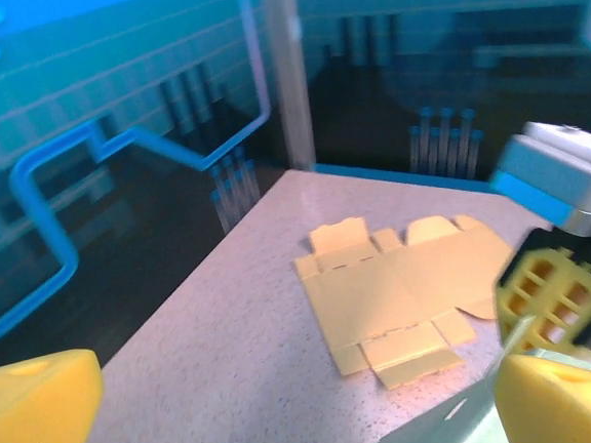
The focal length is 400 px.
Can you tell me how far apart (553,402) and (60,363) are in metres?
0.10

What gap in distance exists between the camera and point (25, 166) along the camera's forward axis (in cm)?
42.1

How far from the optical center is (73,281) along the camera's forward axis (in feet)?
1.60

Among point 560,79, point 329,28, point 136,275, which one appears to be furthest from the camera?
point 329,28

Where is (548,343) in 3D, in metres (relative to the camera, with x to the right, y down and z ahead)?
(0.126, 0.060, 0.197)

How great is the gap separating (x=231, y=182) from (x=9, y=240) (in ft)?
1.26

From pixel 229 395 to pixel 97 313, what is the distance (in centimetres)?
20.7

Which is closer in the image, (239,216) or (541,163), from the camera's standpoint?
(541,163)

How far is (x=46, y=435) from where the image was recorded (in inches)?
2.98

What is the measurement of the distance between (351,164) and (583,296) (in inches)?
28.64

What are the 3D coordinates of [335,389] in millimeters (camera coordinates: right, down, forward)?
(47, 198, 467)

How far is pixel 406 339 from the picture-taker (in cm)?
50.6

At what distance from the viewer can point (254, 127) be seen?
0.78m

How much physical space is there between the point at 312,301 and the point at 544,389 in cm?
51.3

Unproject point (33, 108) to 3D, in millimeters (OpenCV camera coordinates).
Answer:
(-279, -121, 420)

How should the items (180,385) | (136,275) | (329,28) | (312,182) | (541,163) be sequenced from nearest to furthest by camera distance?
(541,163) → (180,385) → (136,275) → (329,28) → (312,182)

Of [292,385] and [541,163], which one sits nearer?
[541,163]

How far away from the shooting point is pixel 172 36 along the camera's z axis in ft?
1.87

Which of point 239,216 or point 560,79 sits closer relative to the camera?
point 560,79

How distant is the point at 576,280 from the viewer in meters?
0.19

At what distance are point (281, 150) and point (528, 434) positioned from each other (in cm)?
82.5

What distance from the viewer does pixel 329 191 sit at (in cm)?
82.0

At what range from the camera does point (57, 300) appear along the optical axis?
473 millimetres
